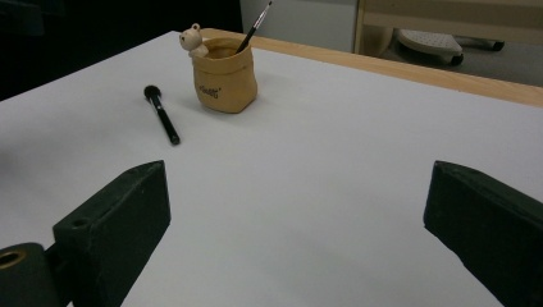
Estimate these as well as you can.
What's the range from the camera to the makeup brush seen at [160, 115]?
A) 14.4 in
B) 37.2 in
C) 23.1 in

A) 14.4 in

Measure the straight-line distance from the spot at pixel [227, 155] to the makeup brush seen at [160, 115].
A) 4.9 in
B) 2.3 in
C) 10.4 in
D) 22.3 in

A) 4.9 in

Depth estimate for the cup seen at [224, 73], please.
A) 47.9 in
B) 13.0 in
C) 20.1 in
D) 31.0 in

B) 13.0 in

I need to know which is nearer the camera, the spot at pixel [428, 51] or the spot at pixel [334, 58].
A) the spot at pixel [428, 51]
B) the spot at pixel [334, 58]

B) the spot at pixel [334, 58]

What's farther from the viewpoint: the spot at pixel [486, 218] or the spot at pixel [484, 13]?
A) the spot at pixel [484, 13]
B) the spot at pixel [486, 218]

A) the spot at pixel [484, 13]

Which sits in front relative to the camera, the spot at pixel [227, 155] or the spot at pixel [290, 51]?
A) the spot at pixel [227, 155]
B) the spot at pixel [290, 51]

A) the spot at pixel [227, 155]

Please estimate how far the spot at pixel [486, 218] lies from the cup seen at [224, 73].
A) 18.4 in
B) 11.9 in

B) 11.9 in

